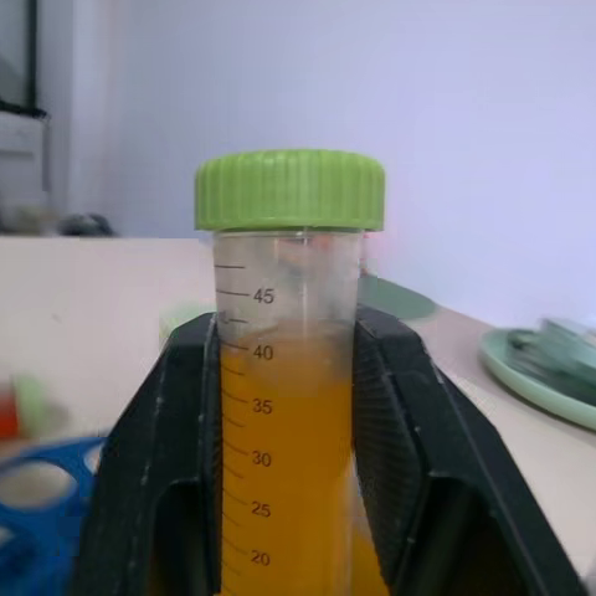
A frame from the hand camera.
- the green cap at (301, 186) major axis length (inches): 1.2
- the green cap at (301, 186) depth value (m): 0.073
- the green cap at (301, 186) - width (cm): 1.1
